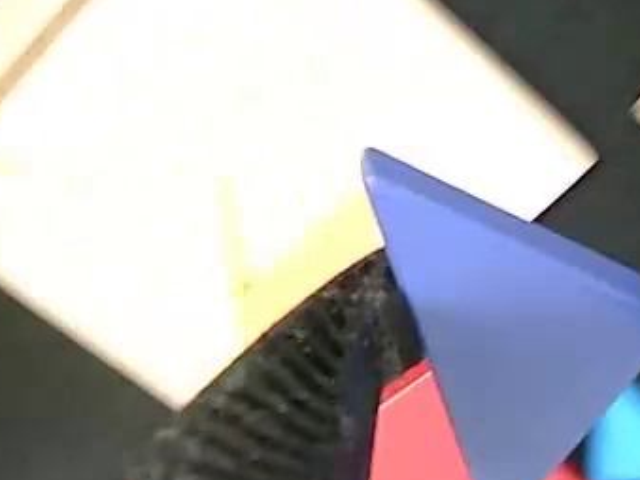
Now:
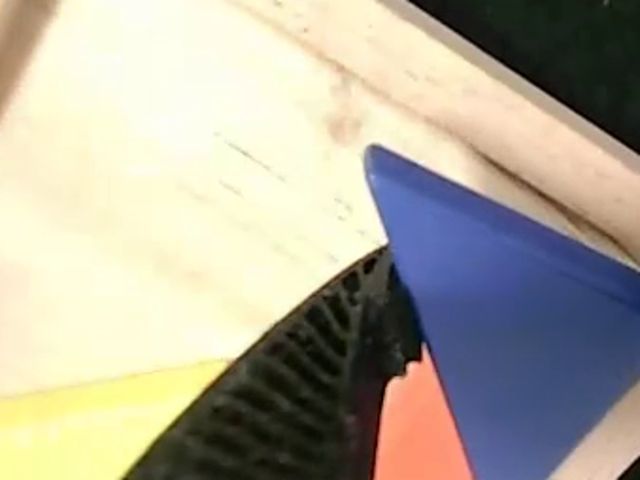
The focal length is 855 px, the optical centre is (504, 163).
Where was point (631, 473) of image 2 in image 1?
hidden
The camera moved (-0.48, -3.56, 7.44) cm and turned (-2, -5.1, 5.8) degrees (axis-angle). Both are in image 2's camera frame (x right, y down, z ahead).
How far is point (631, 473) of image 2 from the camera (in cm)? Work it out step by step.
Same point in image 1: hidden, so can't triangulate
Estimated depth ≈ 14.8 cm
